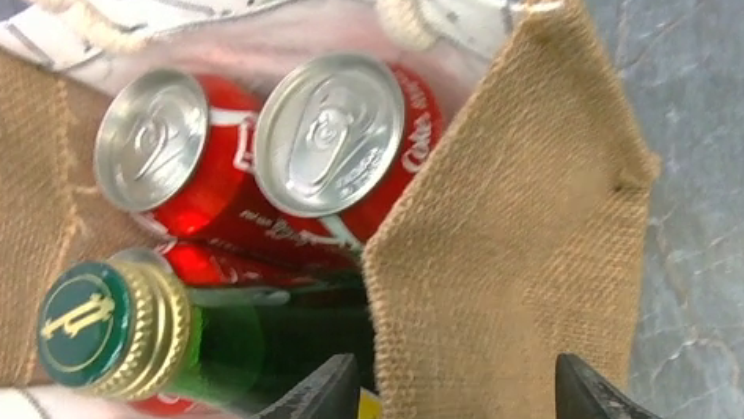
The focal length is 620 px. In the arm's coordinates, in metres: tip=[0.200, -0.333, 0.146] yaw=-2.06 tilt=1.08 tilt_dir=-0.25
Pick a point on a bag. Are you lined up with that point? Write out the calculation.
Bag: pixel (502, 265)
Where the gripper would land, going straight down: (454, 366)
Offset right in the image ≈ 0.004 m
Offset up in the image ≈ 0.029 m
Image right, in the arm's axes = (cos(yaw), sin(yaw)) = (cos(-2.06), sin(-2.06)) = (-0.470, -0.883)
Image up, in the arm's axes = (-sin(yaw), cos(yaw)) = (0.883, -0.470)
Move = offset right × image right + offset up × image up = 0.004 × (-0.470, -0.883) + 0.029 × (0.883, -0.470) = (0.024, -0.017) m
Target = tip + move = (0.200, -0.333) + (0.024, -0.017) = (0.224, -0.350) m
Length of the move = √(0.024² + (-0.017)²) = 0.029 m
Lined up (within 0.02 m)? 0.029 ≥ 0.02, so no
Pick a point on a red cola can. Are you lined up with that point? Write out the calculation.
Red cola can: pixel (351, 123)
Where the gripper would land, going straight down: (454, 366)
Offset right in the image ≈ -0.039 m
Offset up in the image ≈ 0.074 m
Image right, in the arm's axes = (cos(yaw), sin(yaw)) = (cos(-2.06), sin(-2.06)) = (-0.470, -0.883)
Image up, in the arm's axes = (-sin(yaw), cos(yaw)) = (0.883, -0.470)
Move = offset right × image right + offset up × image up = -0.039 × (-0.470, -0.883) + 0.074 × (0.883, -0.470) = (0.084, 0.000) m
Target = tip + move = (0.200, -0.333) + (0.084, 0.000) = (0.284, -0.333) m
Length of the move = √(0.084² + 0.000²) = 0.084 m
Lined up (within 0.02 m)? 0.084 ≥ 0.02, so no
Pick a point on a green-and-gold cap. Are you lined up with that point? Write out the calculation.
Green-and-gold cap: pixel (114, 318)
Where the gripper would land, going straight down: (454, 366)
Offset right in the image ≈ -0.043 m
Offset up in the image ≈ 0.009 m
Image right, in the arm's axes = (cos(yaw), sin(yaw)) = (cos(-2.06), sin(-2.06)) = (-0.470, -0.883)
Image up, in the arm's axes = (-sin(yaw), cos(yaw)) = (0.883, -0.470)
Move = offset right × image right + offset up × image up = -0.043 × (-0.470, -0.883) + 0.009 × (0.883, -0.470) = (0.028, 0.034) m
Target = tip + move = (0.200, -0.333) + (0.028, 0.034) = (0.228, -0.299) m
Length of the move = √(0.028² + 0.034²) = 0.044 m
Lined up (within 0.02 m)? 0.044 ≥ 0.02, so no
